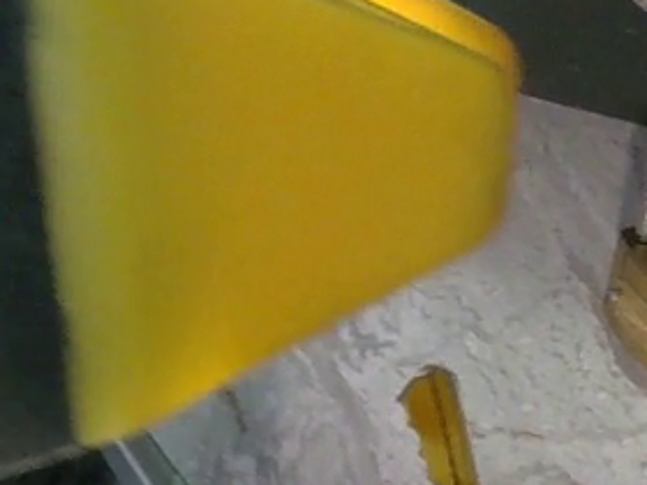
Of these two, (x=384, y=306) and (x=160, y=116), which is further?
(x=384, y=306)

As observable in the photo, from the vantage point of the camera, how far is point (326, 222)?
66mm

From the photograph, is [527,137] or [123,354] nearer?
[123,354]

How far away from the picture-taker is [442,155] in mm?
71

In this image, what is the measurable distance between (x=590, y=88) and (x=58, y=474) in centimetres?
23.2

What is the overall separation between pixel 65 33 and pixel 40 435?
26 mm

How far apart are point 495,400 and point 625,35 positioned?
0.103 m

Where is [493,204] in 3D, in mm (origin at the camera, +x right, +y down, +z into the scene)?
(14, -3, 75)

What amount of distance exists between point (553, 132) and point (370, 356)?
0.084 m

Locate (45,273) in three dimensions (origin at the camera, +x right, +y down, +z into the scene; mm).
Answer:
(-17, 2, 60)

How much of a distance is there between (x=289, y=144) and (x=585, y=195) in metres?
0.188

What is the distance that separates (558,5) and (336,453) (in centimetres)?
14.6

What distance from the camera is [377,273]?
0.070 meters

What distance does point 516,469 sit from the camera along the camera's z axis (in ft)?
0.737

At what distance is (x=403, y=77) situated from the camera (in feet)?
0.220

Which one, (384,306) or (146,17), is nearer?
(146,17)

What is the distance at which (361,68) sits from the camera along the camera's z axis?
6.5cm

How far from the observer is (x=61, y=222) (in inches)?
2.32

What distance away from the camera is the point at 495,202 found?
0.247ft

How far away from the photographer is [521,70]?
0.769 feet

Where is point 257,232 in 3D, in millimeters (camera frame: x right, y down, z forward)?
(-4, -1, 63)
